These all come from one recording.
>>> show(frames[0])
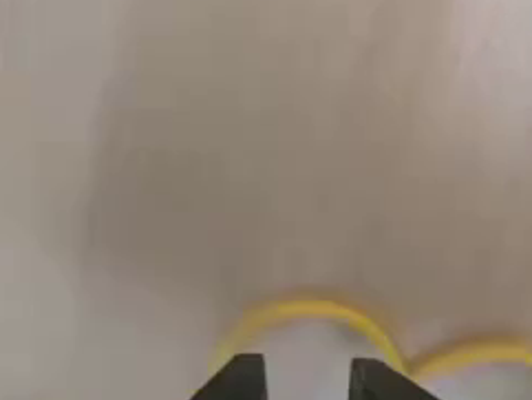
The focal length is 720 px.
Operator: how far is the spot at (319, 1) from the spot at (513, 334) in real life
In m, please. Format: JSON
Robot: {"value_m": 0.059}
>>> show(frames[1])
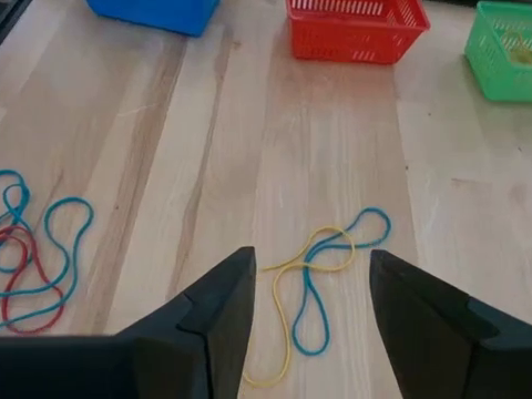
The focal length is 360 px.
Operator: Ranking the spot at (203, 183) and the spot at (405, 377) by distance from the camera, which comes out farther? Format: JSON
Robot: {"value": "spot at (203, 183)"}
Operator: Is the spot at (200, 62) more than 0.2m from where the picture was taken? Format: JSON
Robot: {"value": true}
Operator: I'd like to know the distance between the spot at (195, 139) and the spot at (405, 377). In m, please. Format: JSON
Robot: {"value_m": 0.292}
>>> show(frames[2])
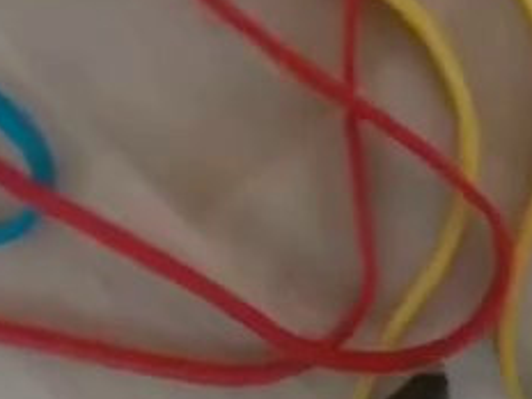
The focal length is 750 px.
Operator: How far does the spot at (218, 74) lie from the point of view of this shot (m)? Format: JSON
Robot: {"value_m": 0.077}
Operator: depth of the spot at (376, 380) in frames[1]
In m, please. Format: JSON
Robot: {"value_m": 0.246}
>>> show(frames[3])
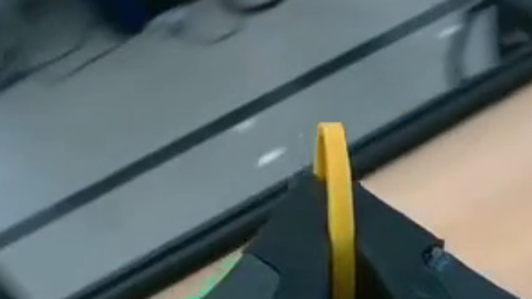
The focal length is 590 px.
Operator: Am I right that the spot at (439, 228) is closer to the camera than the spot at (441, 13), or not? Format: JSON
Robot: {"value": true}
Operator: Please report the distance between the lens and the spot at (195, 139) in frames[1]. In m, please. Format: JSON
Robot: {"value_m": 0.338}
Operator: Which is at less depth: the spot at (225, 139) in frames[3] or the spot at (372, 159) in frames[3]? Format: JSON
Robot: {"value": "spot at (372, 159) in frames[3]"}
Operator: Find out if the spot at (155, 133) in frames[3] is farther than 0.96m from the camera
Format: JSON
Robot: {"value": true}
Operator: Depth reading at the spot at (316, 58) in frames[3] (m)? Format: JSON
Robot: {"value_m": 1.954}
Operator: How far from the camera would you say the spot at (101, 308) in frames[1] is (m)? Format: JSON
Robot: {"value_m": 0.256}
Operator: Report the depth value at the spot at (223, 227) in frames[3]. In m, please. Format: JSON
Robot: {"value_m": 0.414}
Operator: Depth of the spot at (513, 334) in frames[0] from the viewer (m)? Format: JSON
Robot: {"value_m": 0.112}
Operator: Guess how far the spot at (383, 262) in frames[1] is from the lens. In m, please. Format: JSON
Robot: {"value_m": 0.095}
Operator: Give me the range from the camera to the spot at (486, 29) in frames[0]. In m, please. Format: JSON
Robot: {"value_m": 0.104}
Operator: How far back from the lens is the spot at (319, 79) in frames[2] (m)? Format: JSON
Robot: {"value_m": 0.077}
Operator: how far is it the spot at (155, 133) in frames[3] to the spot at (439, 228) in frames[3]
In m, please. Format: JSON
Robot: {"value_m": 1.567}
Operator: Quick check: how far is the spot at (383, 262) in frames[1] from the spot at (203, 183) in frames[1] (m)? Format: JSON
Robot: {"value_m": 0.237}
